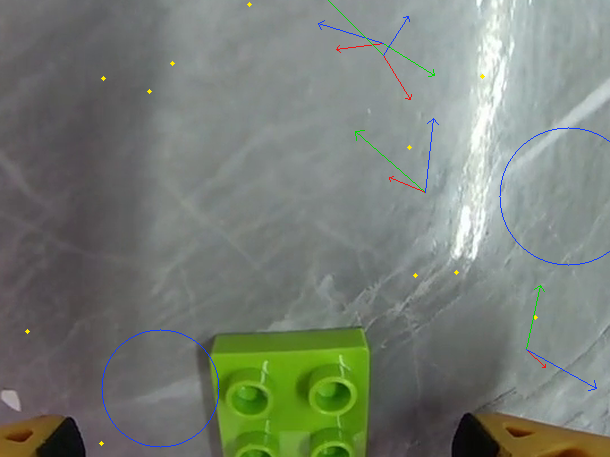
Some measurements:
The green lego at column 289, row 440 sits 3.6in from the camera.
